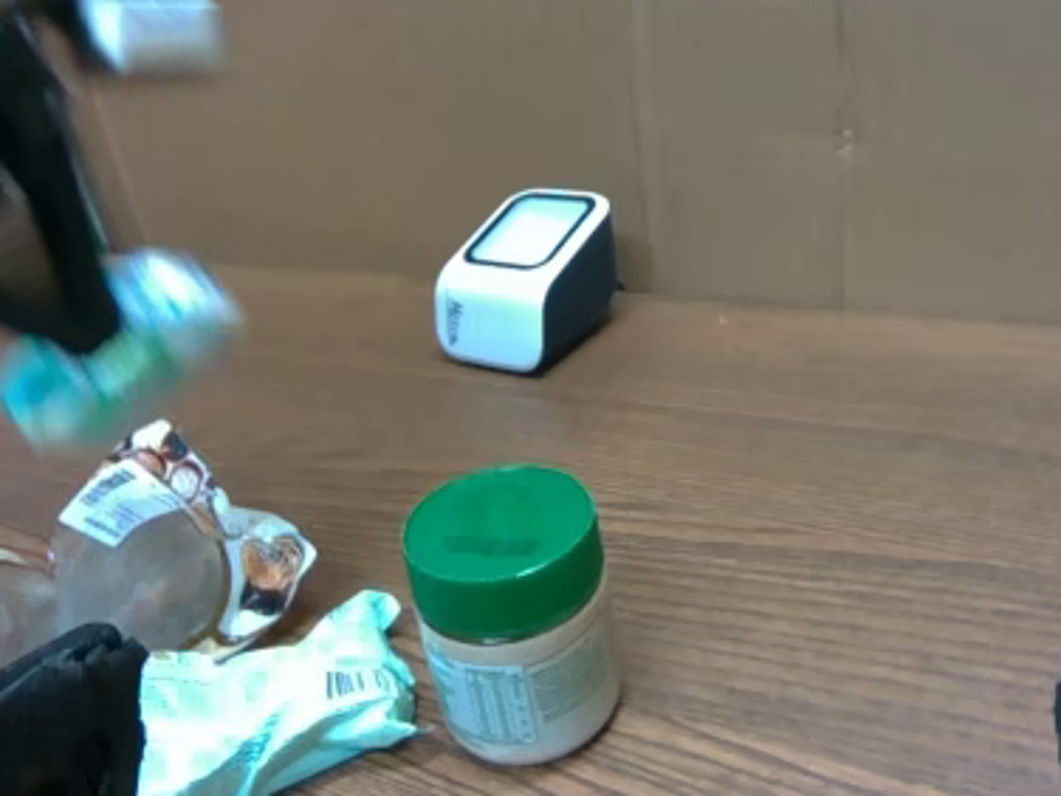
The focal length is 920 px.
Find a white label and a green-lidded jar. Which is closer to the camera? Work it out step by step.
White label: pixel (125, 498), depth ≈ 40.9 cm
Green-lidded jar: pixel (500, 532), depth ≈ 30.3 cm
Compare the depths: 30.3 < 40.9
Answer: green-lidded jar
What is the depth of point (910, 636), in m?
0.355
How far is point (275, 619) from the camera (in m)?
0.387
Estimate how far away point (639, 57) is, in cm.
63.8
